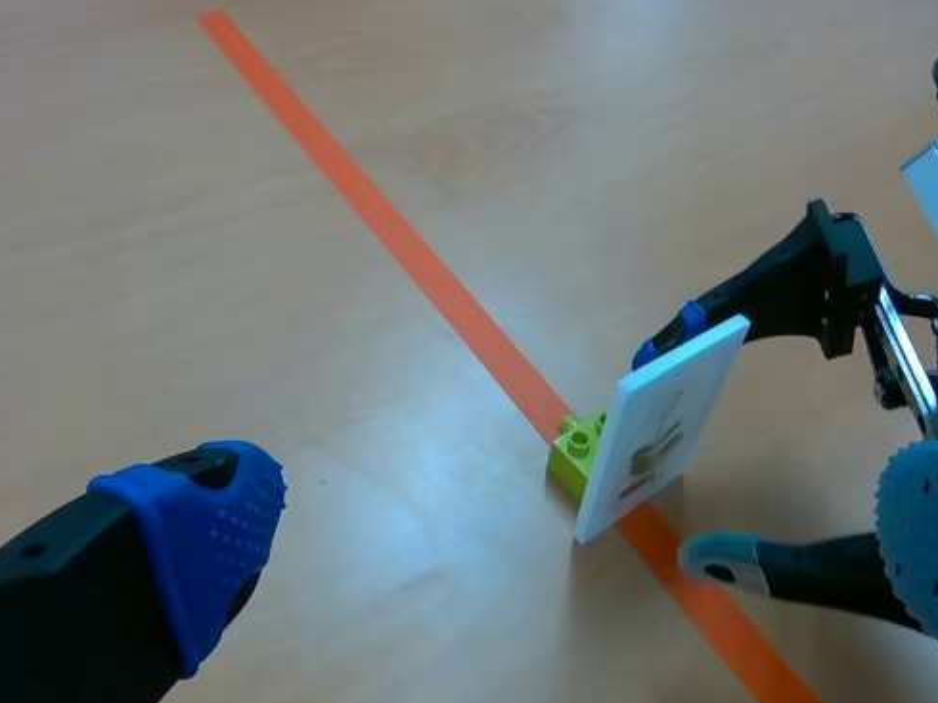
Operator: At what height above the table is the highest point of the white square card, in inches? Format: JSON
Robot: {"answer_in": 3.7}
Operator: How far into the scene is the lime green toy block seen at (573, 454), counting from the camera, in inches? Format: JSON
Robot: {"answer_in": 11.7}
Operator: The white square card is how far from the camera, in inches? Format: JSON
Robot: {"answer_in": 9.7}
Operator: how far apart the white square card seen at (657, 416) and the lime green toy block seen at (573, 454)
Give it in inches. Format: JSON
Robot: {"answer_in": 2.3}
